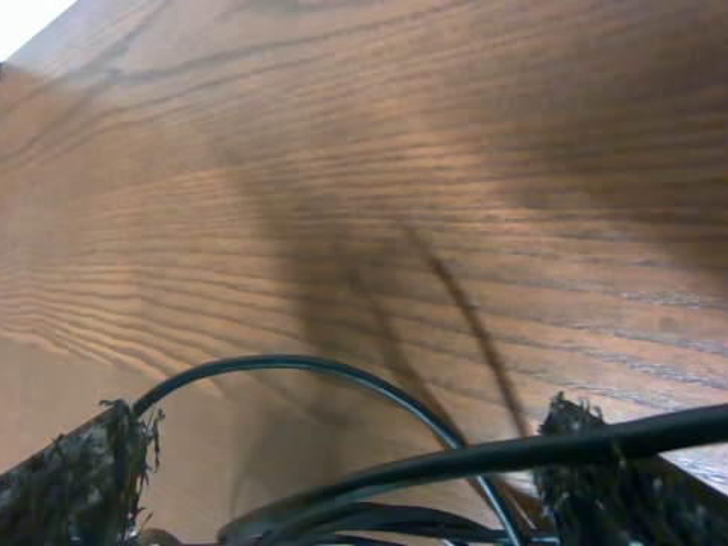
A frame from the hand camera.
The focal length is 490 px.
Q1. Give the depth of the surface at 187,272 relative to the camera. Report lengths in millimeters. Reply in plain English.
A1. The surface at 187,272 is at a depth of 322 mm.

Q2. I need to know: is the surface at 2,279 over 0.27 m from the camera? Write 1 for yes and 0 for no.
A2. 1

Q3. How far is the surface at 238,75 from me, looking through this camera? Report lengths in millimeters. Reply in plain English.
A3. In camera coordinates, the surface at 238,75 has a depth of 304 mm.

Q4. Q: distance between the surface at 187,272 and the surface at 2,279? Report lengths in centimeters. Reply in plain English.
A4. The actual distance between the surface at 187,272 and the surface at 2,279 is close to 37.5 cm.

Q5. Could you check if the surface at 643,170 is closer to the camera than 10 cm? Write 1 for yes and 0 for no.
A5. 0

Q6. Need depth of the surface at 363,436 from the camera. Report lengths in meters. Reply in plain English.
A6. Along the camera's viewing axis, the surface at 363,436 is 0.229 m out.

